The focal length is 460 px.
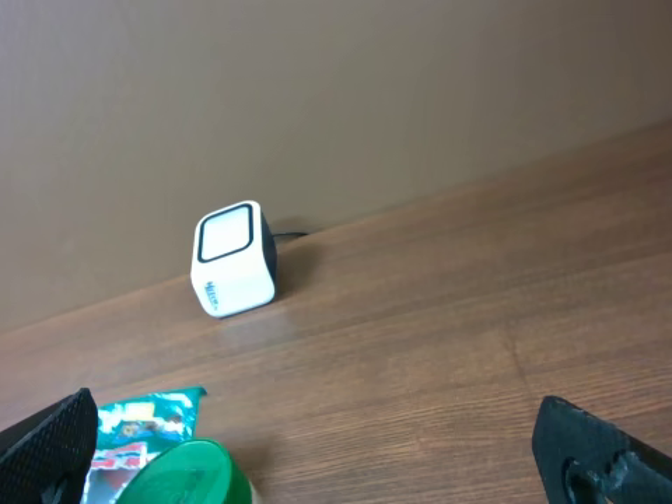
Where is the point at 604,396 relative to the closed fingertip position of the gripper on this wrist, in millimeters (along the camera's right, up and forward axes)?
(166, -53, 186)

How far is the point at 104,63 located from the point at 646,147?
2.112ft

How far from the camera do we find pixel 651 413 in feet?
0.86

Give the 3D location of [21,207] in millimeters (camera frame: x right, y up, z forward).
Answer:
(-452, 63, 627)

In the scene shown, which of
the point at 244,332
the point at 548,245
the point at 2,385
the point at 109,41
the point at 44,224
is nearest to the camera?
the point at 548,245

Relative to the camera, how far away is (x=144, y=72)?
0.54 metres

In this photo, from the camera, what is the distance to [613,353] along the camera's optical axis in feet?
1.00

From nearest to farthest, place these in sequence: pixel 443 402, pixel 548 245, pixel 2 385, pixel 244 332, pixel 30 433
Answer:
pixel 30 433
pixel 443 402
pixel 548 245
pixel 244 332
pixel 2 385

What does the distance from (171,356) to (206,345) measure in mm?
43

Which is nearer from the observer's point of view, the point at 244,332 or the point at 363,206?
the point at 244,332

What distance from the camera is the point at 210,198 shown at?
2.032ft

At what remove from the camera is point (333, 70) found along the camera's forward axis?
542 mm

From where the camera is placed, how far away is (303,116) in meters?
0.57

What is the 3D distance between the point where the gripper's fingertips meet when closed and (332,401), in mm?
272

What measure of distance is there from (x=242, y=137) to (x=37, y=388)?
40.0 cm

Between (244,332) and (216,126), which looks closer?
(244,332)

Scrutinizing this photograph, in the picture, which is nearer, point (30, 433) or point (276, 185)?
point (30, 433)

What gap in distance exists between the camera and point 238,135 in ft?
1.90

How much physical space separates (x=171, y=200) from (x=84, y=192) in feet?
0.40

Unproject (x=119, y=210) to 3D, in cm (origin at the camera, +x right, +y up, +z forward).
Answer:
(-30.7, 5.9, 62.9)

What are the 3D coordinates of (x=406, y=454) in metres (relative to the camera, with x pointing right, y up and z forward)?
(0.045, -0.129, 0.291)

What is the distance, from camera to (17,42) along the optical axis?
523 millimetres

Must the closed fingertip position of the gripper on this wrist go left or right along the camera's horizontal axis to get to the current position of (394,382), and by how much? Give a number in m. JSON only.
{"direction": "right", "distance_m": 0.048}

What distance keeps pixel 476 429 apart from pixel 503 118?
41.0 cm

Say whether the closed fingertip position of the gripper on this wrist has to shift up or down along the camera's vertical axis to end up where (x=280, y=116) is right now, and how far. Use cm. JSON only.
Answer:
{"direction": "up", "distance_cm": 20.4}

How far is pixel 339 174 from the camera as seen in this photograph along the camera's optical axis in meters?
0.60

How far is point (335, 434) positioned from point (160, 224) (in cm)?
43.8
